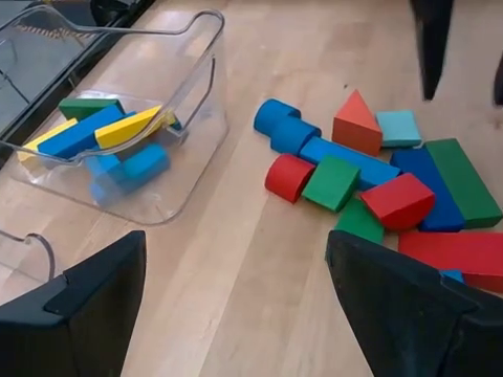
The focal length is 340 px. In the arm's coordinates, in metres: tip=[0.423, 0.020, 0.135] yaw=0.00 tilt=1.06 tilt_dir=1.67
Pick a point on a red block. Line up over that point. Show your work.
Red block: pixel (399, 200)
Where the gripper would land: (255, 361)
Gap right in the image: about 0.108 m
Gap up in the image: about 0.089 m
Image right, in the arm's axes = (cos(yaw), sin(yaw)) = (cos(0.00), sin(0.00)) = (1.000, 0.000)
Image up, in the arm's axes = (-sin(yaw), cos(yaw)) = (0.000, 1.000)
Move = gap right * image right + gap up * image up = 0.108 * (1.000, 0.000) + 0.089 * (0.000, 1.000) = (0.108, 0.089) m
Goal = tip + move = (0.423, 0.020) + (0.108, 0.089) = (0.531, 0.109) m
Length of the move = sqrt(0.108^2 + 0.089^2) = 0.140 m
Lined up already (within 0.02 m)? 0.140 >= 0.02, so no
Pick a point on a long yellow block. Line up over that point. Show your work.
Long yellow block: pixel (57, 130)
Where the gripper would land: (255, 361)
Gap right in the image: about -0.189 m
Gap up in the image: about 0.230 m
Image right, in the arm's axes = (cos(yaw), sin(yaw)) = (cos(0.00), sin(0.00)) = (1.000, 0.000)
Image up, in the arm's axes = (-sin(yaw), cos(yaw)) = (0.000, 1.000)
Move = gap right * image right + gap up * image up = -0.189 * (1.000, 0.000) + 0.230 * (0.000, 1.000) = (-0.189, 0.230) m
Goal = tip + move = (0.423, 0.020) + (-0.189, 0.230) = (0.234, 0.250) m
Length of the move = sqrt((-0.189)^2 + 0.230^2) = 0.298 m
Lined up already (within 0.02 m)? 0.298 >= 0.02, so no
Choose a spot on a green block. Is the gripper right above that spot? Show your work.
Green block: pixel (478, 205)
Where the gripper would land: (255, 361)
Gap right in the image: about 0.161 m
Gap up in the image: about 0.086 m
Image right, in the arm's axes = (cos(yaw), sin(yaw)) = (cos(0.00), sin(0.00)) = (1.000, 0.000)
Image up, in the arm's axes = (-sin(yaw), cos(yaw)) = (0.000, 1.000)
Move = gap right * image right + gap up * image up = 0.161 * (1.000, 0.000) + 0.086 * (0.000, 1.000) = (0.161, 0.086) m
Goal = tip + move = (0.423, 0.020) + (0.161, 0.086) = (0.584, 0.106) m
Length of the move = sqrt(0.161^2 + 0.086^2) = 0.183 m
Lined up (within 0.02 m)? 0.183 >= 0.02, so no
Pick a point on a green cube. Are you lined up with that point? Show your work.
Green cube: pixel (359, 223)
Where the gripper would land: (255, 361)
Gap right in the image: about 0.083 m
Gap up in the image: about 0.083 m
Image right, in the arm's axes = (cos(yaw), sin(yaw)) = (cos(0.00), sin(0.00)) = (1.000, 0.000)
Image up, in the arm's axes = (-sin(yaw), cos(yaw)) = (0.000, 1.000)
Move = gap right * image right + gap up * image up = 0.083 * (1.000, 0.000) + 0.083 * (0.000, 1.000) = (0.083, 0.083) m
Goal = tip + move = (0.423, 0.020) + (0.083, 0.083) = (0.506, 0.103) m
Length of the move = sqrt(0.083^2 + 0.083^2) = 0.117 m
Lined up (within 0.02 m)? 0.117 >= 0.02, so no
